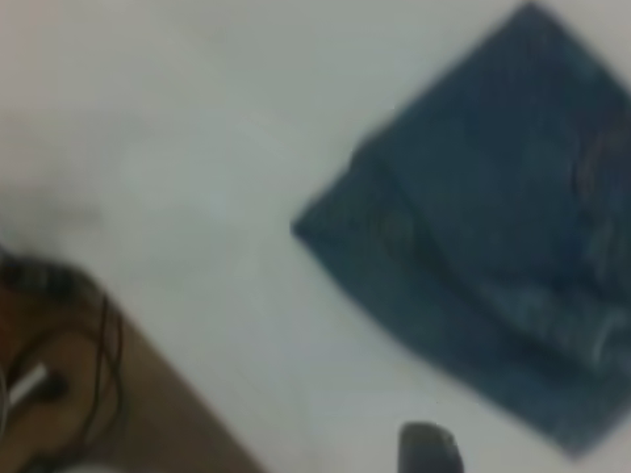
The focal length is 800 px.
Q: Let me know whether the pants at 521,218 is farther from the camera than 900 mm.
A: no
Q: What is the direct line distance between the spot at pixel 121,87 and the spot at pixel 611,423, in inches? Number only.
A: 17.2
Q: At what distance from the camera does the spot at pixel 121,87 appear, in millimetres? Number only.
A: 643
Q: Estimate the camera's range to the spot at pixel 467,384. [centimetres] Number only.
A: 52.7
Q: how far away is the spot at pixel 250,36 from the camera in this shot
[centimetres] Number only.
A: 64.0
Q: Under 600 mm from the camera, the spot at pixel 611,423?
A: yes
